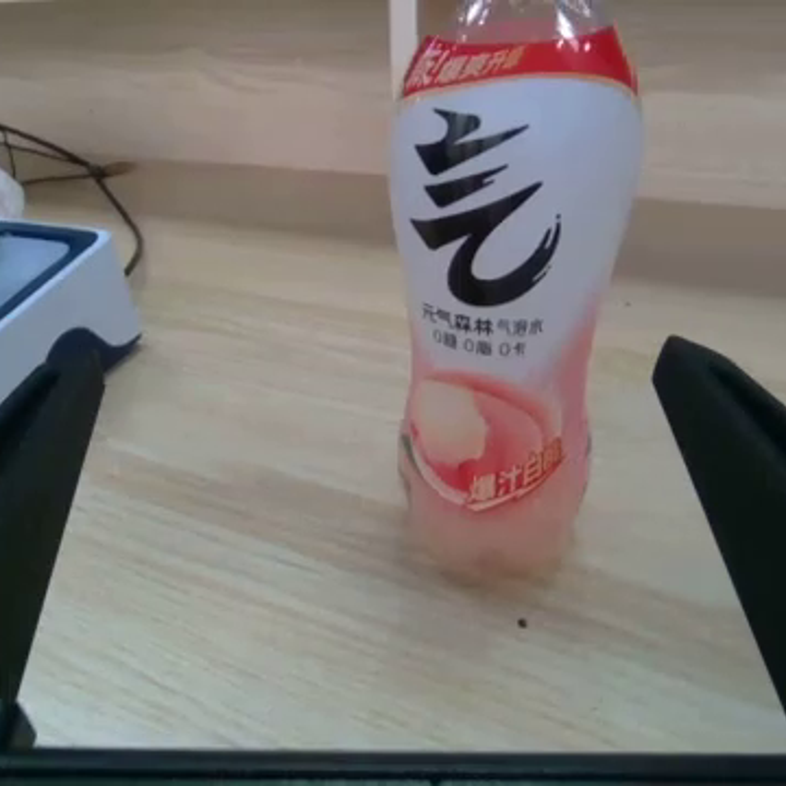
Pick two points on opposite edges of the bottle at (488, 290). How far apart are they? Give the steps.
True size ≈ 5.4 cm
Edges: (407, 290), (605, 290)
Apparent size = 605 - 407 = 198 px
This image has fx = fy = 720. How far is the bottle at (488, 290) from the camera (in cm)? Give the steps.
Distance = focal length · true size / apparent size = 720 · 5.4 / 198 = 19.6 cm
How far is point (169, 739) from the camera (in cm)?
22.7
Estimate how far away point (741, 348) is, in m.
0.36
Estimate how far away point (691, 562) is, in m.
0.26
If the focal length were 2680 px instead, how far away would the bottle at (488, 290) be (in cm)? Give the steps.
Distance = focal length · true size / apparent size = 2680 · 5.4 / 198 = 73.1 cm
